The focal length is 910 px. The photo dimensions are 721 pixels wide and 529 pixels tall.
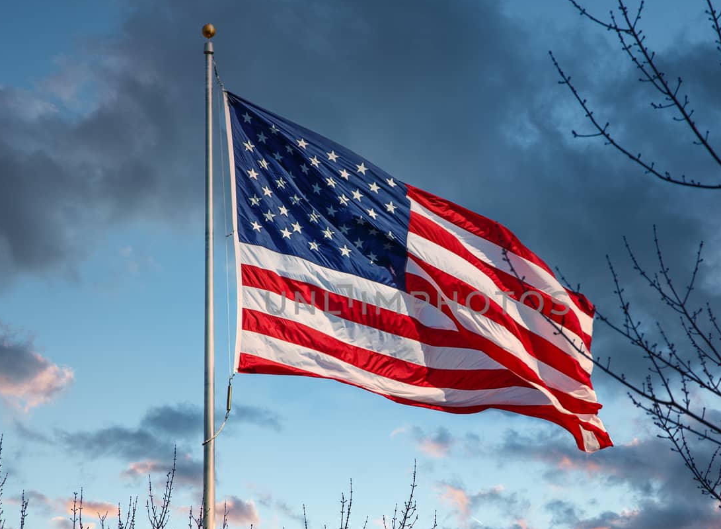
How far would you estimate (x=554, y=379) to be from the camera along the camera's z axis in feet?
40.5

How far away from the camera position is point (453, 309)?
12283mm

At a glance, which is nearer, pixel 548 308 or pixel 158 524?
pixel 158 524

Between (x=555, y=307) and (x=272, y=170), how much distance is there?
4.39 m

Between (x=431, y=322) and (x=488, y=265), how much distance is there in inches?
53.8

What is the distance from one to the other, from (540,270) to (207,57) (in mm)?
5411

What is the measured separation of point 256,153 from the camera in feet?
39.2

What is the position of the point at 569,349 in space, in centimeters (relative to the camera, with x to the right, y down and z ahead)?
(285, 115, 1217)

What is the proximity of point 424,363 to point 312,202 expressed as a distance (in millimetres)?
2566

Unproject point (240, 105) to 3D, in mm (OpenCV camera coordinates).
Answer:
(-1566, -2086, 12152)

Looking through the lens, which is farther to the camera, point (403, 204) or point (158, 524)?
point (403, 204)

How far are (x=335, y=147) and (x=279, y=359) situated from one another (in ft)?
10.3

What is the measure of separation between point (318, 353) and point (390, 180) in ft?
9.18

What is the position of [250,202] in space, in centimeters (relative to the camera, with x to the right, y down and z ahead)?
(-138, -78, 1153)

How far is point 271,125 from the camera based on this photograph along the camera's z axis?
12.1 meters

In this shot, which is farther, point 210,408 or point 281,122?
point 281,122

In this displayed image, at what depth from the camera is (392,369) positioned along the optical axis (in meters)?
11.6

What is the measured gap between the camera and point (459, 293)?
12.4m

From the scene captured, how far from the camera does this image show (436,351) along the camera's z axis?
39.2 ft

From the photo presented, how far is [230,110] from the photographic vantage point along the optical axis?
12117 millimetres

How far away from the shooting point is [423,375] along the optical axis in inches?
465
